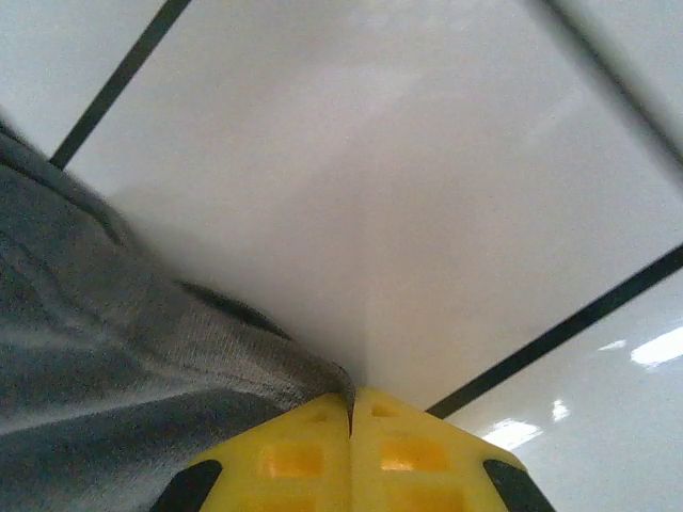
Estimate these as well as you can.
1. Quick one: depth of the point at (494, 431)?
9.2 centimetres
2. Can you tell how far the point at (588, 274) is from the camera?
8.1 centimetres
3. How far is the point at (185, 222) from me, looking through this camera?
9.6 centimetres
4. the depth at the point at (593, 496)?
9.1 centimetres
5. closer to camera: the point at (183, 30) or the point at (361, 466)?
the point at (361, 466)
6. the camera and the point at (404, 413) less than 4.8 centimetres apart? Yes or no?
no
